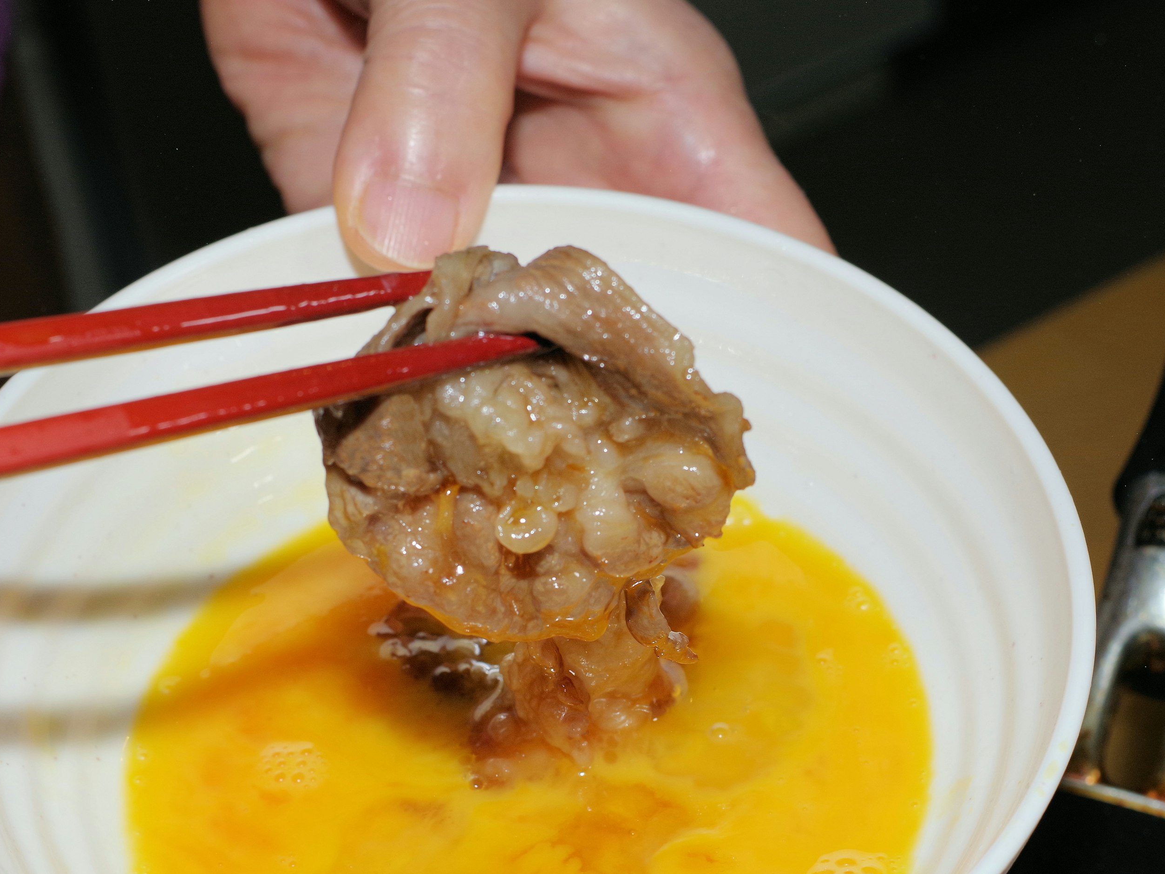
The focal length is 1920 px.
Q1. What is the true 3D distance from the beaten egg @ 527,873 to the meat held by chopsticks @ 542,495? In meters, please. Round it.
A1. 0.05

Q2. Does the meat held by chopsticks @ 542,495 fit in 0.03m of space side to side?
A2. no

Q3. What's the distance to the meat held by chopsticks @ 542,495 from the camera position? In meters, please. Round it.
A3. 0.21

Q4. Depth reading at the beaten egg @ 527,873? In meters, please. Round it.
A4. 0.22

